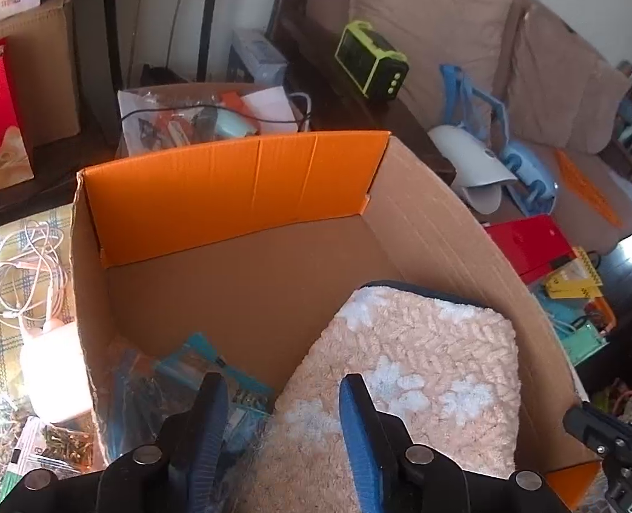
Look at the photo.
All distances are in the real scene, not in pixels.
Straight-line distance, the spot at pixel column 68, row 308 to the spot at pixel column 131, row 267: 58 mm.
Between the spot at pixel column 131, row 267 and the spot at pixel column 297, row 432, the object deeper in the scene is the spot at pixel column 131, row 267.
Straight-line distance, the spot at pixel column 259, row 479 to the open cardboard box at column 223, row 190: 188 mm.
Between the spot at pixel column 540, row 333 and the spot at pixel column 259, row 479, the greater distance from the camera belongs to the spot at pixel column 540, row 333.
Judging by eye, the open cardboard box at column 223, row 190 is 255 mm from the camera.
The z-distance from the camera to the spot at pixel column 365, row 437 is 83 mm.
